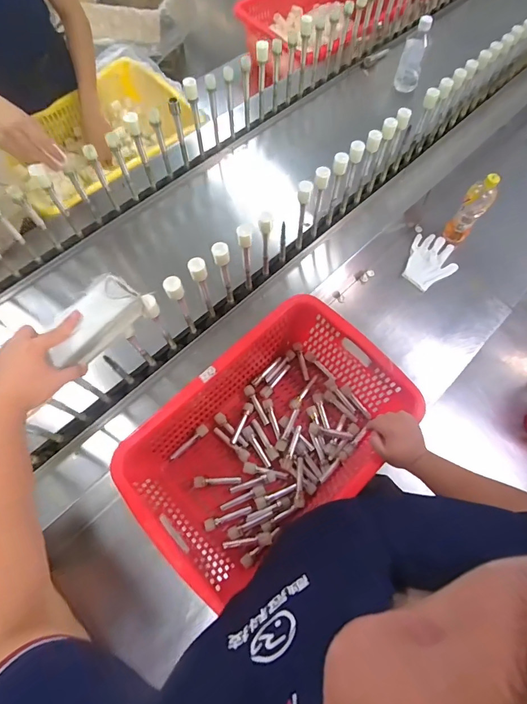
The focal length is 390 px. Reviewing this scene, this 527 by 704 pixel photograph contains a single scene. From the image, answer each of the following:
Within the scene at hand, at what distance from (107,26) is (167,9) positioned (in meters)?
0.309

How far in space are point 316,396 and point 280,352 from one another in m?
0.128

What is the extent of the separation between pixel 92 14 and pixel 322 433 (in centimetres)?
225.0

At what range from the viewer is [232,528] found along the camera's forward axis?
2.605 feet

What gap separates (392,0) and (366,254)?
0.676 m

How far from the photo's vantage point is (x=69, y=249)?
33.90 inches

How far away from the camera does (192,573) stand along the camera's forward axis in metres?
0.637

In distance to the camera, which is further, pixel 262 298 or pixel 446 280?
pixel 446 280

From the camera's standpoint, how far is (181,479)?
0.853m

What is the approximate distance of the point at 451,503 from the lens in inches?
15.60

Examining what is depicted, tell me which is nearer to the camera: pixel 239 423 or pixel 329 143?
pixel 239 423

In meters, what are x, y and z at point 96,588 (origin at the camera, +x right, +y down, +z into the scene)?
(-0.330, 0.468, 0.830)

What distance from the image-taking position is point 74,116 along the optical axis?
1.044 meters

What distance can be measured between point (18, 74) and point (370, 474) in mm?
1209

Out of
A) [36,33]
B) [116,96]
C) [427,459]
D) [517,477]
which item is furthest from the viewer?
[517,477]

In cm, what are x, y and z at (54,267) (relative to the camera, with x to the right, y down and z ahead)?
(-44.1, -18.1, 84.3)

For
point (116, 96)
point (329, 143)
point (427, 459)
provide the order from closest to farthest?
point (427, 459)
point (116, 96)
point (329, 143)

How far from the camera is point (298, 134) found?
1087 mm

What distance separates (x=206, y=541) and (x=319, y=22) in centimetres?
117.7

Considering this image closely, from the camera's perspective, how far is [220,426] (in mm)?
865

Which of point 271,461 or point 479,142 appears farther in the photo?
point 479,142

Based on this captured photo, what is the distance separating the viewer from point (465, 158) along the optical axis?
99.9 cm

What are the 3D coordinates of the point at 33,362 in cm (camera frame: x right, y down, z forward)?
(-29.5, 1.2, 52.2)
